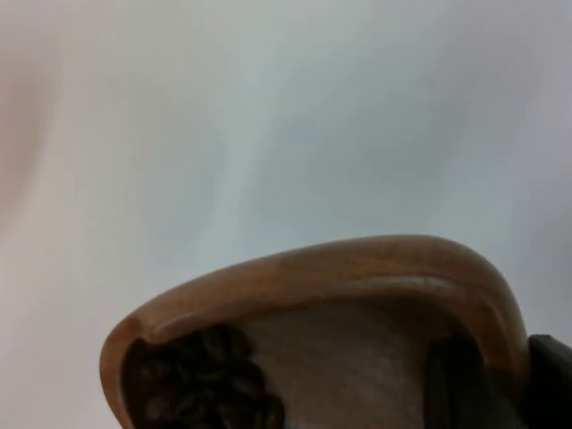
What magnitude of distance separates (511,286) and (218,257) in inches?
6.06

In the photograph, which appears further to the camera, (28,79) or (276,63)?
(28,79)

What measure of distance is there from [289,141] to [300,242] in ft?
0.18

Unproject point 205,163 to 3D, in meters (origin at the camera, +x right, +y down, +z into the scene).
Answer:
(-0.045, -0.038, 0.309)

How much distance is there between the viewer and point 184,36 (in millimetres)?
316

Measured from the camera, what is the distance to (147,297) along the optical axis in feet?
1.02

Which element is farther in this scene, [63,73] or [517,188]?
[63,73]

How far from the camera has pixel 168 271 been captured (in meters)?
0.31

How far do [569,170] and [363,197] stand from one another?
0.10 metres

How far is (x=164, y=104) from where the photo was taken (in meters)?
0.32

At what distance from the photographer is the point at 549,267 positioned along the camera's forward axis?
0.887ft

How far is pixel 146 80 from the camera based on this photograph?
31.9cm

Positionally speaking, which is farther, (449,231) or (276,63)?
(276,63)

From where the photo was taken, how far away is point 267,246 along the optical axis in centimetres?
29.9

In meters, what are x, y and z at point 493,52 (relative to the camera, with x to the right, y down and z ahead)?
(0.107, -0.091, 0.281)

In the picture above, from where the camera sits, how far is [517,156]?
0.28m

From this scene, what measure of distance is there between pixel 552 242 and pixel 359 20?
6.01 inches

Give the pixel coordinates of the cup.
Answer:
[357, 296]
